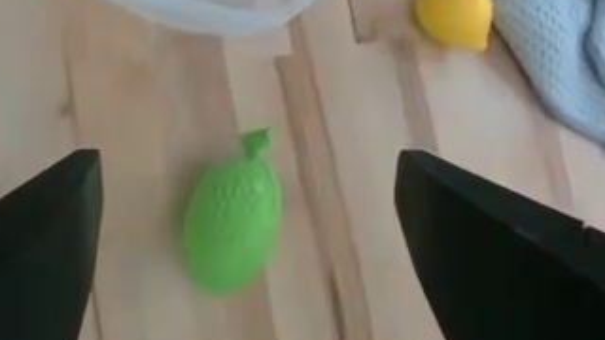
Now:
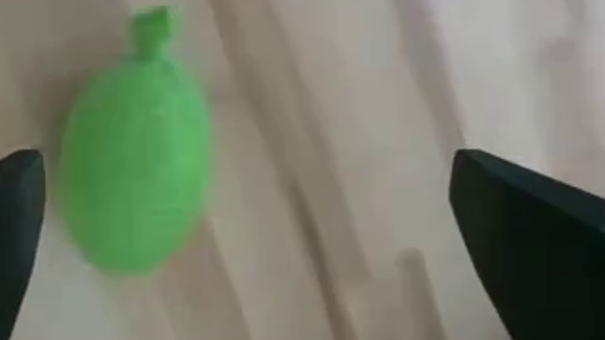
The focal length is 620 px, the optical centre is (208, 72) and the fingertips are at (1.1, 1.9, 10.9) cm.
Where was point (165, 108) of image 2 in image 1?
[257, 188]
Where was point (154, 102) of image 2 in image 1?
[251, 183]
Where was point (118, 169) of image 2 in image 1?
[223, 219]
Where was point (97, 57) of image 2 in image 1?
[216, 155]
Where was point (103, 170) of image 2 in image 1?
[214, 218]
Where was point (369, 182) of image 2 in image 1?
[385, 284]
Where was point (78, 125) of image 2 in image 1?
[201, 192]
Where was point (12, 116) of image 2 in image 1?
[159, 180]
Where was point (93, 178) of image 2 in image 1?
[207, 222]
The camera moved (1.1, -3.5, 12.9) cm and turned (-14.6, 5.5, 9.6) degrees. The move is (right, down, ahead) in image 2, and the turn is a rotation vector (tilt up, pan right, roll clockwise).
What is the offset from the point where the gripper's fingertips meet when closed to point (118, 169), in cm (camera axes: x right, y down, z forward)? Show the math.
Same point in image 1: (223, 219)
Lens distortion: small
With the camera's turn undone = (223, 219) rotated by (14.6, -5.5, -9.6) degrees = (174, 60)
Parallax in y = 60 − 169 = -109 px
Pixels from centre = 60 − 72 = -12 px
Depth = (focal length × move down − pixels from centre × move ahead) / parallax = (620 × (-3.5) − (-12) × 12.9) / (-109) = (-2170 − (-154.8)) / (-109) = -2015.2 / (-109) = 18.5 cm
Right of the camera = (x − centre x) × depth / focal length = (118 − 208) × 18.5 / 620 = -2.7 cm
Down from the camera = (y − centre y) × depth / focal length = (169 − 72) × 18.5 / 620 = 2.9 cm
From the fingertips = (right, down, depth) − fingertips = (-2.7, 2.9, 18.5) − (1.1, 1.9, 10.9) = (-3.8, 1.0, 7.6) cm
Would the fingertips close on that exact spot? no
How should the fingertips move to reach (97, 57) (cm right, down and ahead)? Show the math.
Same point in image 1: (216, 155)
Lens distortion: small
With the camera's turn undone = (216, 155) rotated by (14.6, -5.5, -9.6) degrees = (157, -1)
Parallax in x = 157 − 97 = 60 px
Pixels from centre = 157 − 208 = -51 px
Depth = (focal length × move right − pixels from centre × move ahead) / parallax = (620 × 1.1 − (-51) × 12.9) / 60 = (682 − (-657.9)) / 60 = 1339.9 / 60 = 22.3 cm
Right of the camera = (x − centre x) × depth / focal length = (97 − 208) × 22.3 / 620 = -4.0 cm
Down from the camera = (y − centre y) × depth / focal length = (57 − 72) × 22.3 / 620 = -0.5 cm
From the fingertips = (right, down, depth) − fingertips = (-4.0, -0.5, 22.3) − (1.1, 1.9, 10.9) = (-5.1, -2.4, 11.4) cm
Would the fingertips close on that exact spot? no
